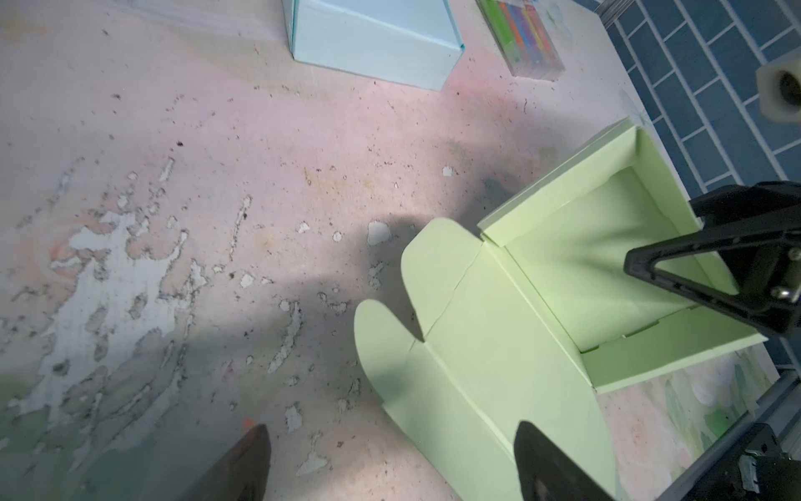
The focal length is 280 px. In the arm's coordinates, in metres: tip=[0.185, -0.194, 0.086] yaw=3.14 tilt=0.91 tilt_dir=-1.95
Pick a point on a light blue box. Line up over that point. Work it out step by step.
Light blue box: pixel (393, 40)
Where the gripper would land: (326, 416)
Error right in the picture ≈ 0.029 m
Error up in the picture ≈ 0.270 m
Picture right, in the arm's axes = (cos(yaw), sin(yaw)) = (cos(3.14), sin(3.14)) = (-1.000, 0.002)
Picture up, in the arm's axes = (-sin(yaw), cos(yaw)) = (-0.002, -1.000)
Move = error right × picture right + error up × picture up = 0.029 × (-1.000, 0.002) + 0.270 × (-0.002, -1.000) = (-0.030, -0.270) m
Goal = tip + move = (0.185, -0.194) + (-0.030, -0.270) = (0.155, -0.464) m
Distance to move = √((-0.030)² + (-0.270)²) = 0.272 m
Already lined up (within 0.02 m)? 0.272 ≥ 0.02, so no
